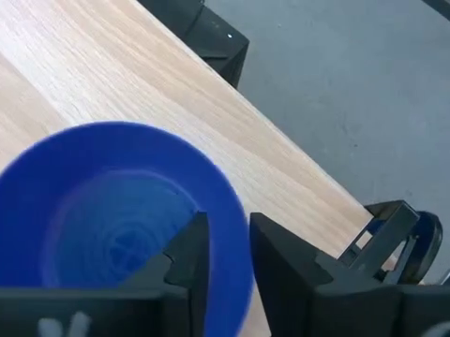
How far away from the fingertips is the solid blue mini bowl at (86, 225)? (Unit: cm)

7.5 cm

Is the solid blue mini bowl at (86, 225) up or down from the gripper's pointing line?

down

